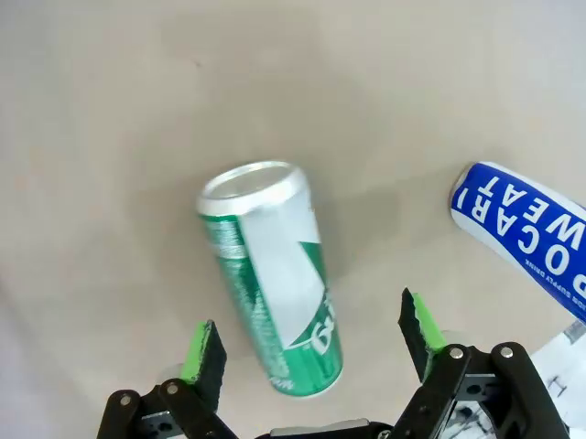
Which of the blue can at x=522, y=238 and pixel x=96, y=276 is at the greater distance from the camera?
pixel x=96, y=276
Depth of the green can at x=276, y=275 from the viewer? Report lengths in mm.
141 millimetres
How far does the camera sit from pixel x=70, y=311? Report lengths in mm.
178 millimetres
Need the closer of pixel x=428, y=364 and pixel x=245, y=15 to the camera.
pixel x=428, y=364
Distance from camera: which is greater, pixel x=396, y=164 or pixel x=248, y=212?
pixel x=396, y=164
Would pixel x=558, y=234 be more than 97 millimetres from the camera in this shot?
yes
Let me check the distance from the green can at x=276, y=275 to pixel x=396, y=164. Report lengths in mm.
101 millimetres
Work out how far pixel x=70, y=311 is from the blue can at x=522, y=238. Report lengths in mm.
271 millimetres
